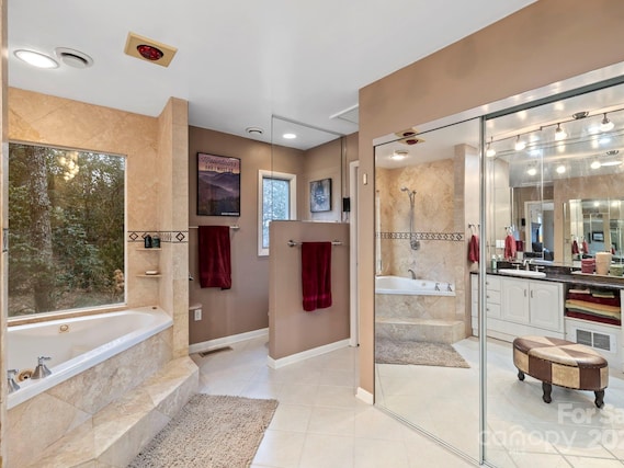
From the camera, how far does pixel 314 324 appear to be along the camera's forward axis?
3319 millimetres

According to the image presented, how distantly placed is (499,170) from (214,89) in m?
2.28

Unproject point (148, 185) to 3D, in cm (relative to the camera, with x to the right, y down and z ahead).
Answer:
(-170, -50, 316)

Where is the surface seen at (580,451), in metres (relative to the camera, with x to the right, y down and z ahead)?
(1.54, 1.25, 1.67)

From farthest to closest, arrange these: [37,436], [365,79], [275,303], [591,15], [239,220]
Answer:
[239,220] > [275,303] > [365,79] > [37,436] > [591,15]

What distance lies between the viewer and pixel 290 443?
1923 millimetres

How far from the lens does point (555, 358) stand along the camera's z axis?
1728 mm

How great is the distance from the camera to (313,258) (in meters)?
3.22

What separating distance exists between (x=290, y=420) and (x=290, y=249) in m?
1.53

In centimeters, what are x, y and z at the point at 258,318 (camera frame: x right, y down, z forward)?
(-70, 110, 392)

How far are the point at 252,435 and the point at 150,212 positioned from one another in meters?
2.34

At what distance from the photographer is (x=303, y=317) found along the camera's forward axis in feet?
10.6

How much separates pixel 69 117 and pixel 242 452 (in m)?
3.11

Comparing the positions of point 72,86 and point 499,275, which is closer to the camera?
point 499,275

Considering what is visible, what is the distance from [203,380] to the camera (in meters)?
2.76

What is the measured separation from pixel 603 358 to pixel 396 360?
1389 mm

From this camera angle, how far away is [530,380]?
6.03 ft

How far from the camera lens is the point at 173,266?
273 cm

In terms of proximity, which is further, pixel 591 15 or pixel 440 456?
pixel 440 456

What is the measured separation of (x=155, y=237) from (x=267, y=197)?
124 cm

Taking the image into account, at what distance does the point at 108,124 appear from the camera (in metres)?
2.95

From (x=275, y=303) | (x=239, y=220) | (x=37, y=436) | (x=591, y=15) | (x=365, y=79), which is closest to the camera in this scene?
(x=591, y=15)

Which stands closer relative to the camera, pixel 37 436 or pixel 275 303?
pixel 37 436
